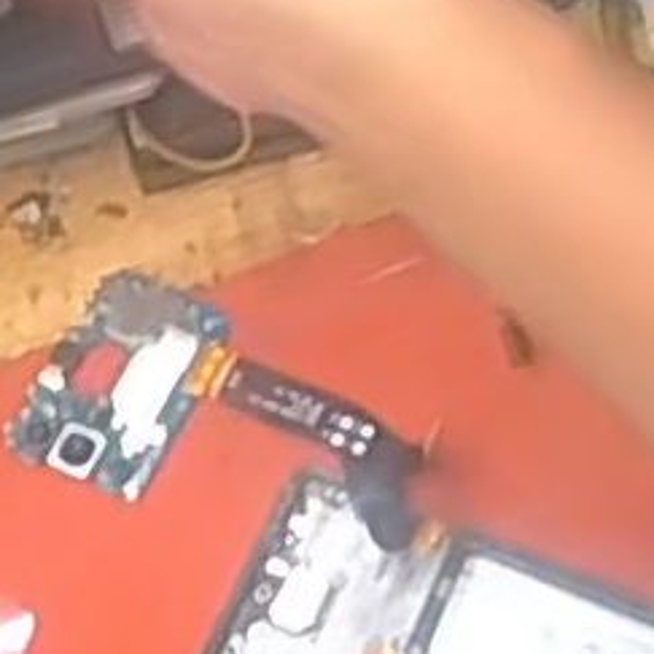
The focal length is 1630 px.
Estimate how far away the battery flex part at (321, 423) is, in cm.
47.1
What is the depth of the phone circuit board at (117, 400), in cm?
49.0
